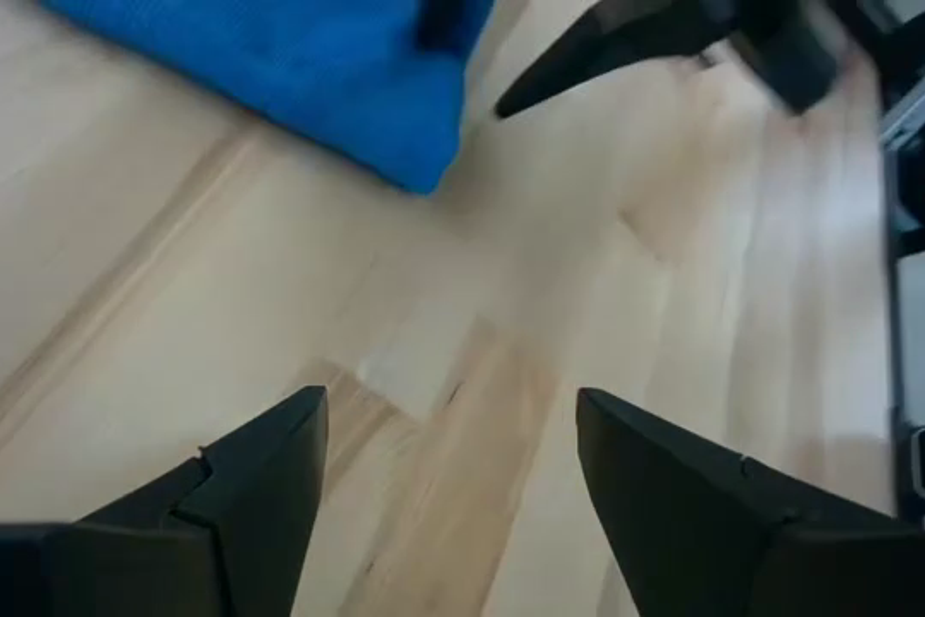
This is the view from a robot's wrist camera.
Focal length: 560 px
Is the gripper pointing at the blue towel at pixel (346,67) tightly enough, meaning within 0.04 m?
no
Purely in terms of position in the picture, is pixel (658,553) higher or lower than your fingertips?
lower
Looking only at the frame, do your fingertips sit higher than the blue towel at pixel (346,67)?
no
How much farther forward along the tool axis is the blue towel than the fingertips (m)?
approximately 0.103 m
